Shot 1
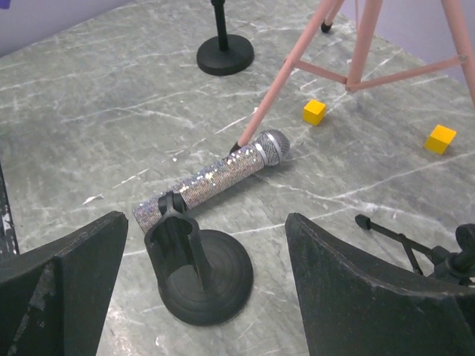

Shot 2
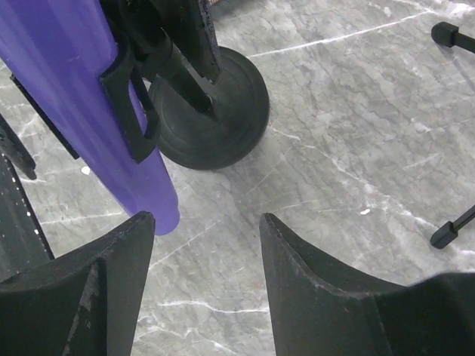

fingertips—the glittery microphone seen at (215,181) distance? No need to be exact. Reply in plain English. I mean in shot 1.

29 cm, roughly.

